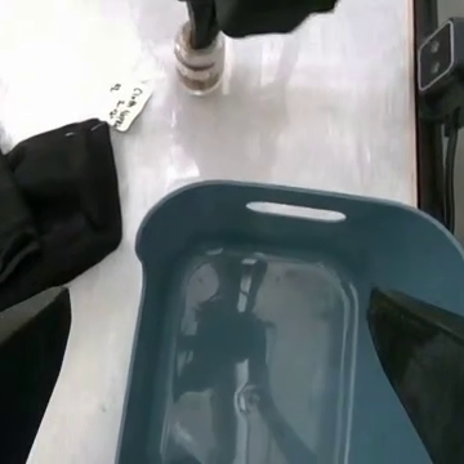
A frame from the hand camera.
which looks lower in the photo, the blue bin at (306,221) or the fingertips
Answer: the fingertips
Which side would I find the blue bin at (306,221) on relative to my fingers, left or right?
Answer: right
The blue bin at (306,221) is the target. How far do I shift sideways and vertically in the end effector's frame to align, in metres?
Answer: right by 0.072 m / down by 0.034 m
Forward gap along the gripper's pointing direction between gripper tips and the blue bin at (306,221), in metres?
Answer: ~0.179 m
